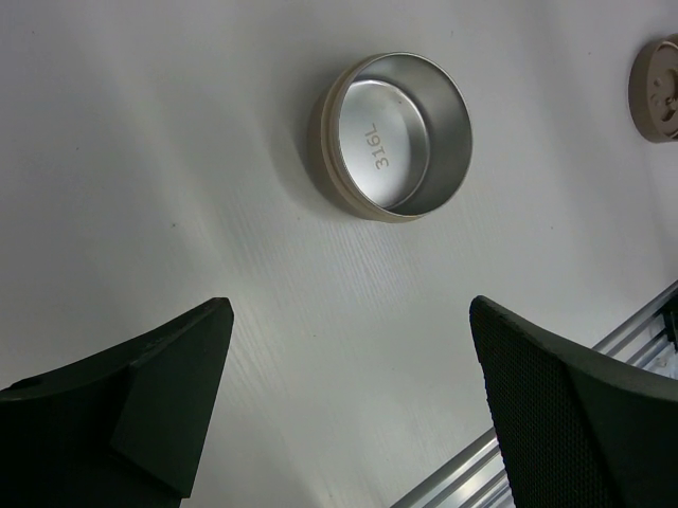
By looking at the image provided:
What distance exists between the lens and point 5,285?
0.235m

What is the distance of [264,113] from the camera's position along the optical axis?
0.288 meters

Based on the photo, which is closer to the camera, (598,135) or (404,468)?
(404,468)

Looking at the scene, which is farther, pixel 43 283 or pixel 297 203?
pixel 297 203

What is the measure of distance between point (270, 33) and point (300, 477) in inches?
13.11

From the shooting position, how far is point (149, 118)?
10.17 inches

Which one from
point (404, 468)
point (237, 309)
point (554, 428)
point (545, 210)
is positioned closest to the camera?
point (554, 428)

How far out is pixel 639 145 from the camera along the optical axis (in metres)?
0.468

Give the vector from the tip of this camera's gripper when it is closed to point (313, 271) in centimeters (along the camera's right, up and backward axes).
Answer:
(-2.5, 0.6, -16.5)

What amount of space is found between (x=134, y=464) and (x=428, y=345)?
1.010ft

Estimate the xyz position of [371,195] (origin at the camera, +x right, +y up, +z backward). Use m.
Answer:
(0.021, 0.047, -0.324)

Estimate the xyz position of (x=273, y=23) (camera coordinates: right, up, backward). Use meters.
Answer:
(-0.049, 0.160, -0.285)

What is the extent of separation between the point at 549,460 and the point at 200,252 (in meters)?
0.241

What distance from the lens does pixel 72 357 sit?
252mm

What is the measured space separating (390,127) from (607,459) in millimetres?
290

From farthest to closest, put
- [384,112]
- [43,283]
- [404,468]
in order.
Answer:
[404,468] → [384,112] → [43,283]

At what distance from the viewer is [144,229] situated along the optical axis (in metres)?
0.263

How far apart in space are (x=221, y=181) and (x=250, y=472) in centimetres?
21.4

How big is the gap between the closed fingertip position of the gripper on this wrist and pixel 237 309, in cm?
16.4

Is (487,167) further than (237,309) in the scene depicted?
Yes

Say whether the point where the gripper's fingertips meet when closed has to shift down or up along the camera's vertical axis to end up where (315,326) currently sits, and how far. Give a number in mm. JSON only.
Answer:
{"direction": "down", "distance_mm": 36}

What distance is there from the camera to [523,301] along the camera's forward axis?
412mm

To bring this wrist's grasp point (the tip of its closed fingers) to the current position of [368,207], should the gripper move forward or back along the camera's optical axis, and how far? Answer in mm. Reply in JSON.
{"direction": "forward", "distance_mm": 127}

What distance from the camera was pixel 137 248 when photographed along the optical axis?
0.262 m

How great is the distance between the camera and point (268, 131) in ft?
0.952

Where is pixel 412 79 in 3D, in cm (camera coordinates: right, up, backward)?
(5.0, 13.0, -30.5)

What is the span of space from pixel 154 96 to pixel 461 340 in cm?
31.5
